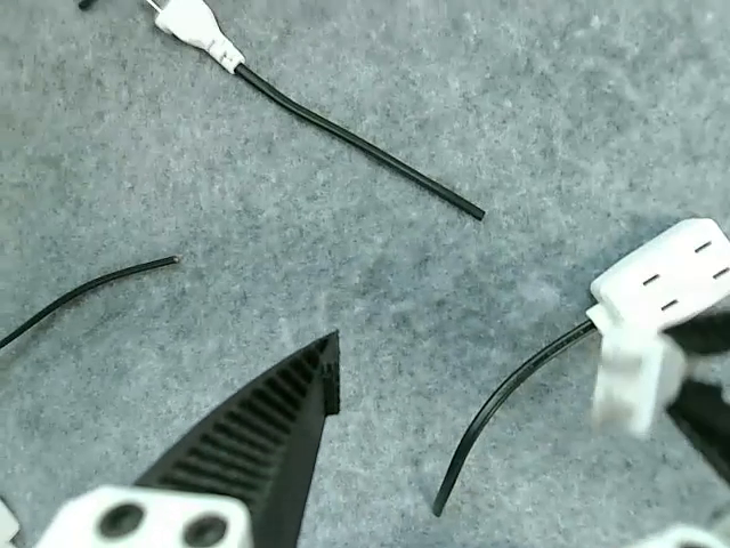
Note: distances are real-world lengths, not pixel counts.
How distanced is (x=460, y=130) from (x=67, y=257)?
0.20 meters

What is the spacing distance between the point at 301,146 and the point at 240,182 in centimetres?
3.4

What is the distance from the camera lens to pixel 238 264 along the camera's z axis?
246 mm

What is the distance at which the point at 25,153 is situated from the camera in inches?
10.20

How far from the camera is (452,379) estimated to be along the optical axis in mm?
236

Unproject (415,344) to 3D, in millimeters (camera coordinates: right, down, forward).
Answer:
(23, 32, 236)

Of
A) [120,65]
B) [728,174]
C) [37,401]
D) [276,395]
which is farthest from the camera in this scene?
[37,401]

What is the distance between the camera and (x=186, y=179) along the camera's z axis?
0.24 m

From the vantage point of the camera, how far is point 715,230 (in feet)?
0.63

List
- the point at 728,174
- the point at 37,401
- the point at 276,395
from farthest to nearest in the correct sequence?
the point at 37,401 → the point at 728,174 → the point at 276,395

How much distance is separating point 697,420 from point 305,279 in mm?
160

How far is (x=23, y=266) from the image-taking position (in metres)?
0.27

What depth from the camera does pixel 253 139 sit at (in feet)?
0.78

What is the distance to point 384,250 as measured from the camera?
0.23 metres

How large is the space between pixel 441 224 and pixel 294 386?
5.27 inches

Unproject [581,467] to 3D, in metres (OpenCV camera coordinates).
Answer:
(0.096, 0.086, 0.231)

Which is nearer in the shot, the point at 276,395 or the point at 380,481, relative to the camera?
the point at 276,395

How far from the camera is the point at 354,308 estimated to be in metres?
0.24

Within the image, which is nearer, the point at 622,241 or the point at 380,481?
the point at 622,241

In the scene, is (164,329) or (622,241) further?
(164,329)

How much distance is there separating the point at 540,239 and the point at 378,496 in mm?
143

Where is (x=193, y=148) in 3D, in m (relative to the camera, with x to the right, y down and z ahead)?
(-0.081, -0.059, 0.243)

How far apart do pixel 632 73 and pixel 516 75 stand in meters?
0.04
